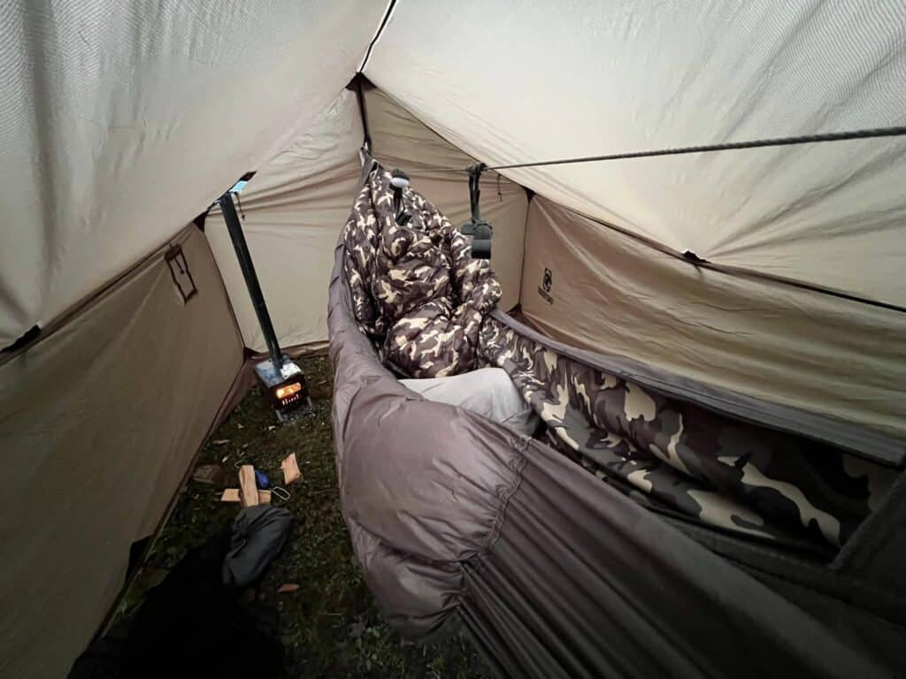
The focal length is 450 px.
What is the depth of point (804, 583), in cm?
68.5
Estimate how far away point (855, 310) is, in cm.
129.6
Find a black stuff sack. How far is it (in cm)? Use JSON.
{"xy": [255, 543], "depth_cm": 155.4}
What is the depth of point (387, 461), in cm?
100.4
